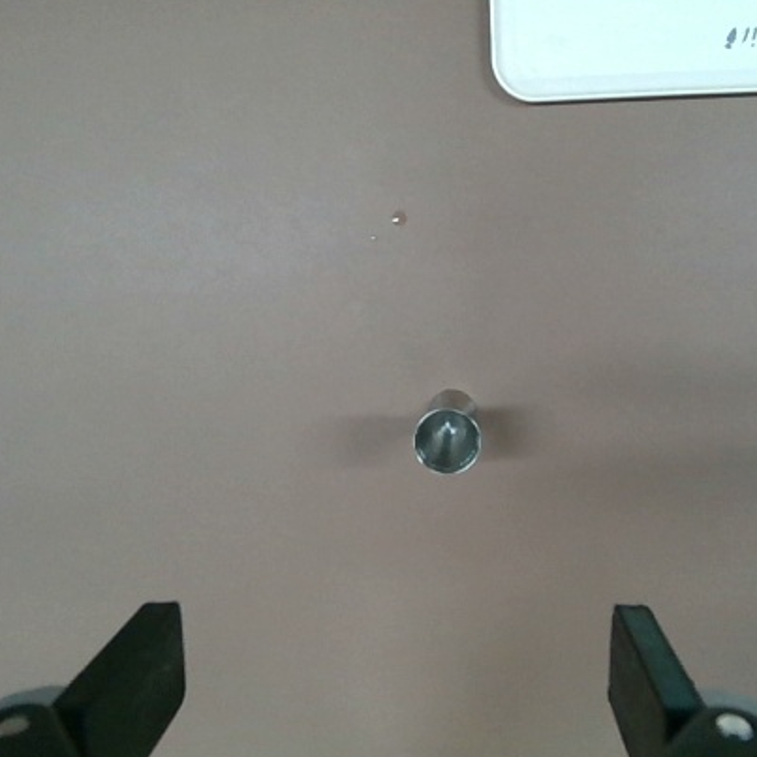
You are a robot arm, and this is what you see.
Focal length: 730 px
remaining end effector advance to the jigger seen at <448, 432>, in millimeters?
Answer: 354 millimeters.
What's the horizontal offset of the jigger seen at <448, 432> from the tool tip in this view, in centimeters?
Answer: Looks like 1.3 centimeters right.
